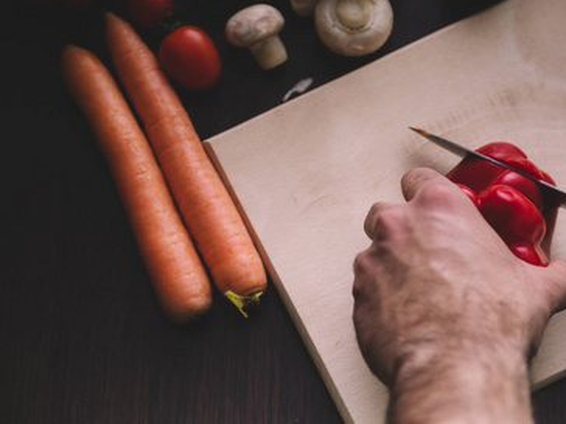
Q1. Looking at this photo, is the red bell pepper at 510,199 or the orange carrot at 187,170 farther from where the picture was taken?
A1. the orange carrot

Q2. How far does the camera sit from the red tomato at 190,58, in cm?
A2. approx. 55.6 centimeters

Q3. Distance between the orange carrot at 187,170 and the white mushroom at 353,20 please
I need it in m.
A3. approx. 0.138 meters

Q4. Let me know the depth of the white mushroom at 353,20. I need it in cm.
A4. approx. 55.2 centimeters

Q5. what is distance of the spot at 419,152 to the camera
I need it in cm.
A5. approx. 55.0 centimeters

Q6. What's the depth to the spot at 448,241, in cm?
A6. approx. 43.3 centimeters

